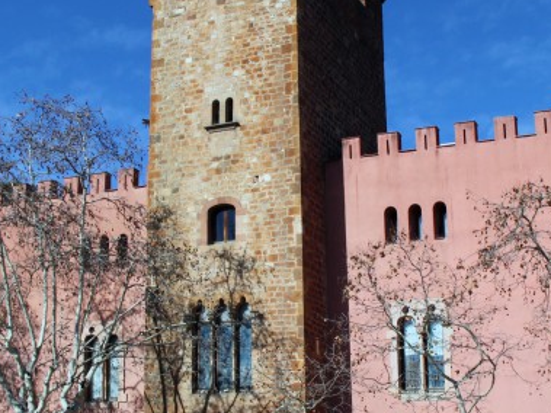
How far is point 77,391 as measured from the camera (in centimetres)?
2322

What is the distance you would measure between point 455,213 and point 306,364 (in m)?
4.29

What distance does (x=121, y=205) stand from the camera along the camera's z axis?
23.3 meters

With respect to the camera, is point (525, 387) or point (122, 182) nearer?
point (525, 387)

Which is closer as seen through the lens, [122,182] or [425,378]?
[425,378]

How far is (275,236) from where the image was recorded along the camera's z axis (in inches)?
860

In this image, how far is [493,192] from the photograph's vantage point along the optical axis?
21.1 m

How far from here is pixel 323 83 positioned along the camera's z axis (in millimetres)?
23900

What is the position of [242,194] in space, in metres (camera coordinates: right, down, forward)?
(-0.70, -0.26, 22.40)

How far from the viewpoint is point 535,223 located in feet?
67.2

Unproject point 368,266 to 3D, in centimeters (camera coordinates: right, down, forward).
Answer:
(187, 121, 2130)

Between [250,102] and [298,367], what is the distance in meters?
5.84

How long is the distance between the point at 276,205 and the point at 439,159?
349 centimetres

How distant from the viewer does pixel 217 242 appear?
2263 centimetres

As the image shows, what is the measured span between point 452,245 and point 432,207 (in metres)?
0.94

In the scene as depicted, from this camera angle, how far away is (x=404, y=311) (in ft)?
68.4

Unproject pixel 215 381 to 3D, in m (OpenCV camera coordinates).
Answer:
(-1.23, 3.62, 21.86)

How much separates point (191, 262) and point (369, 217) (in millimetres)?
3879

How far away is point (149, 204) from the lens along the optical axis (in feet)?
77.0

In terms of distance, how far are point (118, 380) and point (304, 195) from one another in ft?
20.1
